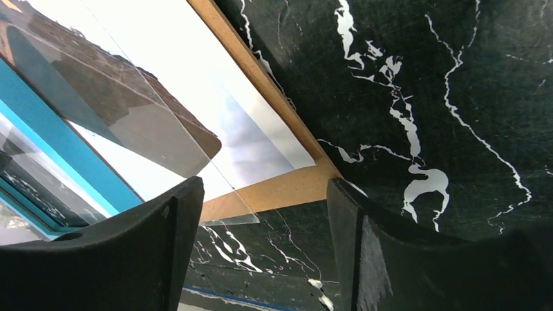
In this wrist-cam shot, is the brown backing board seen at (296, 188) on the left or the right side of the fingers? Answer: right
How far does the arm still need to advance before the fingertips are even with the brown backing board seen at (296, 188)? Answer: 0.8 cm
